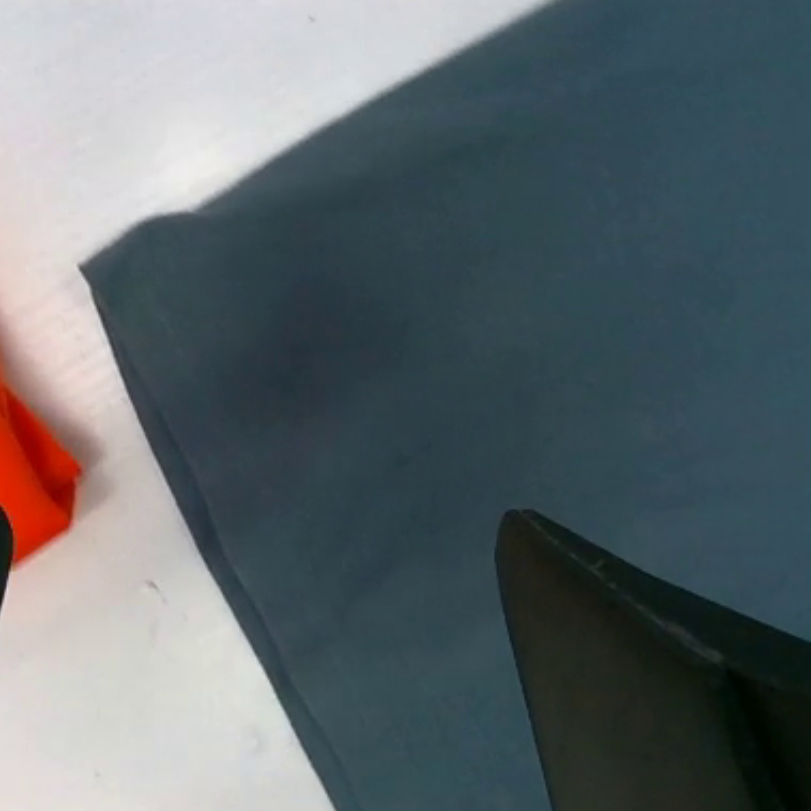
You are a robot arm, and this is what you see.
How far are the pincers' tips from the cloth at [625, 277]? 0.162 m.
